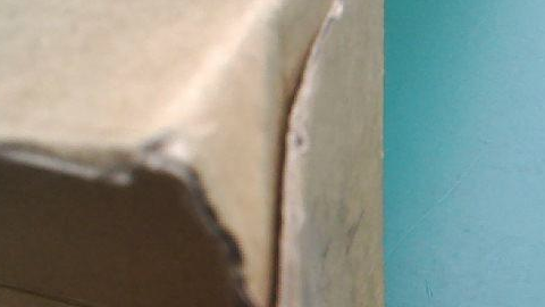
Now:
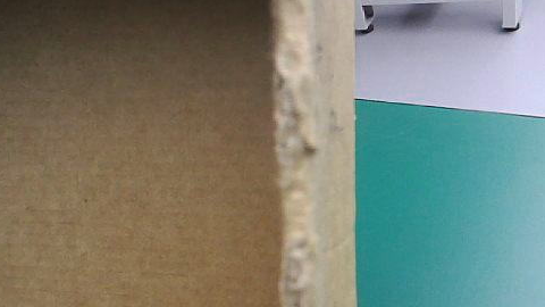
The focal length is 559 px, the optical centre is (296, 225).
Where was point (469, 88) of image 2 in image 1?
out of view
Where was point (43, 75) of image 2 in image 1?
out of view
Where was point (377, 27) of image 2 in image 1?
out of view
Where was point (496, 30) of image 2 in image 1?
out of view
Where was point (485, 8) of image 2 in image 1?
out of view
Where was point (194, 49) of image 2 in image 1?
out of view
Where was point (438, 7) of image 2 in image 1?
out of view
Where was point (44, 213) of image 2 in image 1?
out of view
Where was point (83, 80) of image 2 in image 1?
out of view
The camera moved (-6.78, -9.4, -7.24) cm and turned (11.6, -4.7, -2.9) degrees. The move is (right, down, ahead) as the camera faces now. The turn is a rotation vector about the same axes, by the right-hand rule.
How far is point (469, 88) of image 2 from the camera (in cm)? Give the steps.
Match in image 1: out of view, so can't triangulate
Depth by eye ≈ 163.2 cm
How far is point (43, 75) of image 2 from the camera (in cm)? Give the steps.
Match in image 1: out of view, so can't triangulate
Depth by eye ≈ 19.1 cm
